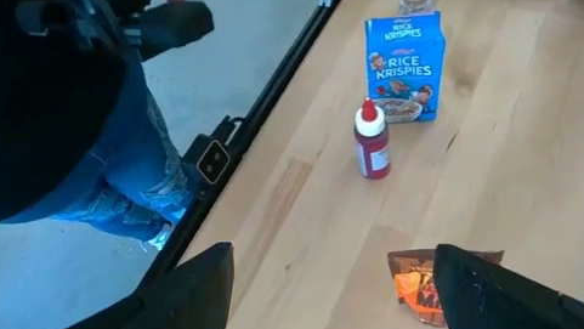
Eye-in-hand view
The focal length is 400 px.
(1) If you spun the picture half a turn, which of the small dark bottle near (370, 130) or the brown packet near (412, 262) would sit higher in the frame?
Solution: The brown packet.
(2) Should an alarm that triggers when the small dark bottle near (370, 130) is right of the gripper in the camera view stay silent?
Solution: No.
